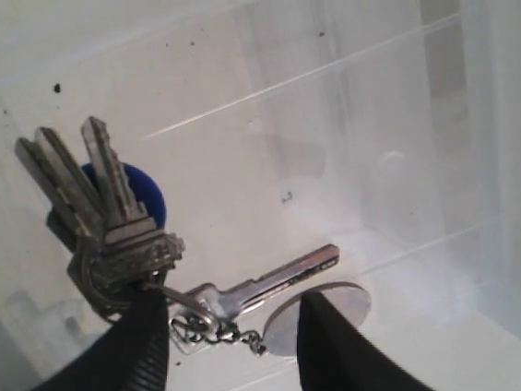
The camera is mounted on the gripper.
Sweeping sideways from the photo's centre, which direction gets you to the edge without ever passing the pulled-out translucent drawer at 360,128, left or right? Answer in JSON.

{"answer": "left"}

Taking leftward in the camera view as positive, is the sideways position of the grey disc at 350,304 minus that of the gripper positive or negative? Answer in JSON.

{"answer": "negative"}

